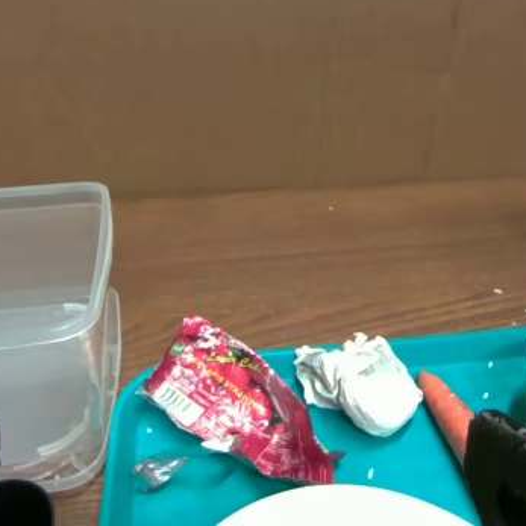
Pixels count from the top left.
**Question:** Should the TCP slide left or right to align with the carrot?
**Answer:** The carrot lies to the gripper's right.

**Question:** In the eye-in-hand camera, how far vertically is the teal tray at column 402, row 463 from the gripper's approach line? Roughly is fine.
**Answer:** To line the gripper up with the teal tray in its own frame, it must move 0.16m down.

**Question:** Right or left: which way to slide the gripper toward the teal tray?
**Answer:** The teal tray is positioned to the gripper's right.

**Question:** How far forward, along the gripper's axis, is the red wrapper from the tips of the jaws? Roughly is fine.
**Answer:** Depth-wise, along the approach, the red wrapper lies in front of the fingers by 0.16m.

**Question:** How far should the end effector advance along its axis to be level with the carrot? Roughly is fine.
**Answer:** Moving straight along its axis, the tool tip reaches the level of the carrot after 0.15m.

